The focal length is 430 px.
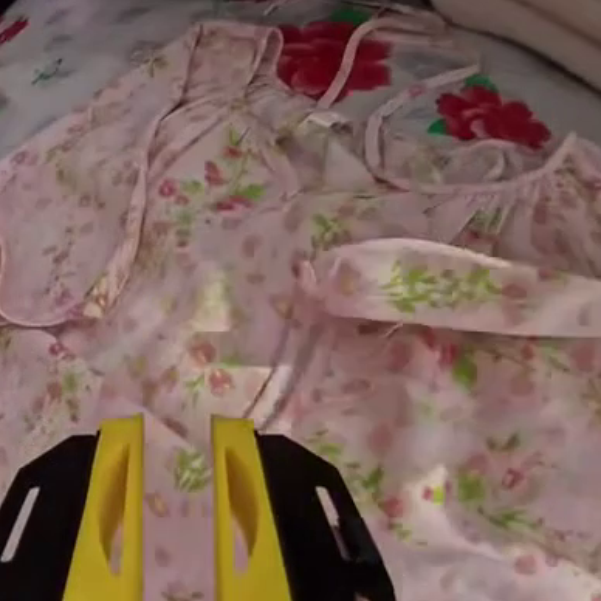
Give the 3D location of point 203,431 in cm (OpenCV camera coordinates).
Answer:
(-4.9, 6.6, 21.3)

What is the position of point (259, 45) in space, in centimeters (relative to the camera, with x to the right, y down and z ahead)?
(-2.1, -22.7, 37.0)

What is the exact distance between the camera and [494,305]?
0.690 ft

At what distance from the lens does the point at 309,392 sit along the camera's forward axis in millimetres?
217

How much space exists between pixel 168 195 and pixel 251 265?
8.0 cm

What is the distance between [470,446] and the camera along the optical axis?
190mm

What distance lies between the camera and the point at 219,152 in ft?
1.001

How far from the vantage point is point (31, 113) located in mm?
420

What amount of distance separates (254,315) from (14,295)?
0.185 metres

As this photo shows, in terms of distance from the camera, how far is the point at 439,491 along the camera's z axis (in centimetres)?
18.0

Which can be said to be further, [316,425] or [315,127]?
[315,127]

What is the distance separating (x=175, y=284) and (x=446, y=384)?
15.9cm

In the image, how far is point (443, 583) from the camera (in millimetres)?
160

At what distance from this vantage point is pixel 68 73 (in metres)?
0.447

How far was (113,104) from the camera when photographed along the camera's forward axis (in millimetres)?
383

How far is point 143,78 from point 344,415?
369 mm

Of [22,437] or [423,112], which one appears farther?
[423,112]

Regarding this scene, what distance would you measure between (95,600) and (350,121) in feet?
1.075

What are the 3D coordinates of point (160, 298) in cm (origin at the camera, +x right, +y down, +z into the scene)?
(-8.3, -0.3, 25.5)

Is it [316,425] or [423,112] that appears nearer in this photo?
[316,425]

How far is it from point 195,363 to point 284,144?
0.165 m
